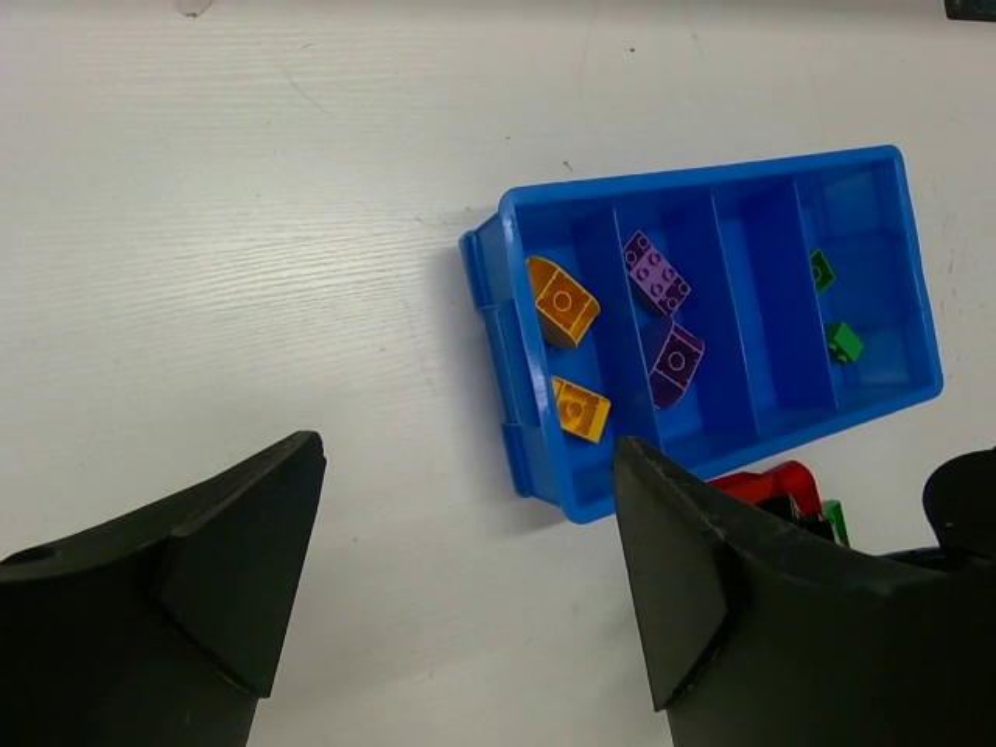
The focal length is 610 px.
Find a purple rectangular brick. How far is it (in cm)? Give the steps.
Pixel: (673, 350)
Edges: (669, 319), (681, 394)
Size in the image = √((681 − 669)² + (394 − 319)²) = 76 px
Actual size ≈ 5.4 cm
Distance from the camera = focal length × actual size ÷ size in the image = 610 × 5.4 ÷ 76 = 43.3 cm
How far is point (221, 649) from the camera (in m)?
0.10
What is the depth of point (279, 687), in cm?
37.5
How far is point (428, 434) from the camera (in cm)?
41.3
